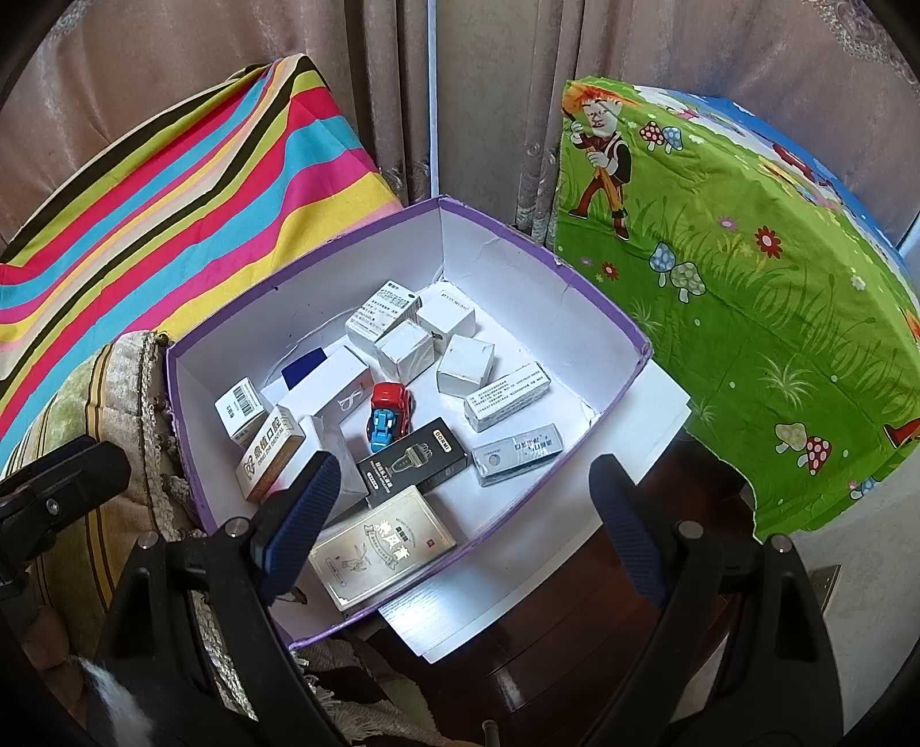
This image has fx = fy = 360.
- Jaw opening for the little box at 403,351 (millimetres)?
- 51 millimetres.
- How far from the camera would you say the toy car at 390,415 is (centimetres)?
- 27.6 centimetres.
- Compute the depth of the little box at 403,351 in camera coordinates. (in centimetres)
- 29.6 centimetres.
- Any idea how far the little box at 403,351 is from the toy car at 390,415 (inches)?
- 2.2 inches.
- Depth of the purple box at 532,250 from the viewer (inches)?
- 10.9 inches.
